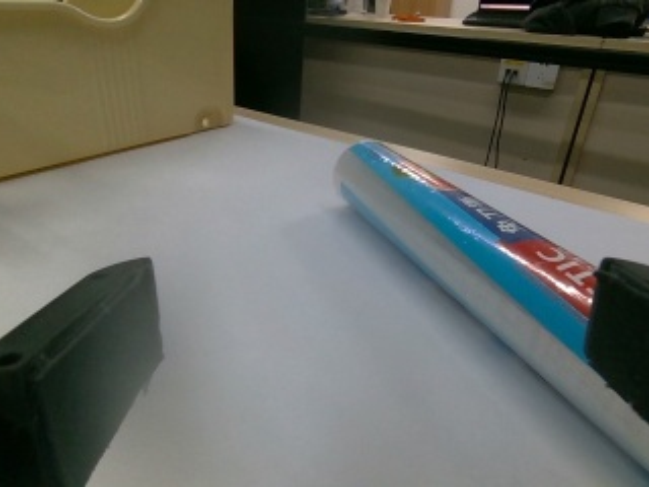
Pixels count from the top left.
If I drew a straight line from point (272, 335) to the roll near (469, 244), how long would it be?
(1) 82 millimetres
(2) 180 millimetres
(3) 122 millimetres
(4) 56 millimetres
3
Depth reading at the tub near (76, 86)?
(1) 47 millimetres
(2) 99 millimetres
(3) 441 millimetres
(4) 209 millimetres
3
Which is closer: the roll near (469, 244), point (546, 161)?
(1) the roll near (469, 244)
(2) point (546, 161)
1
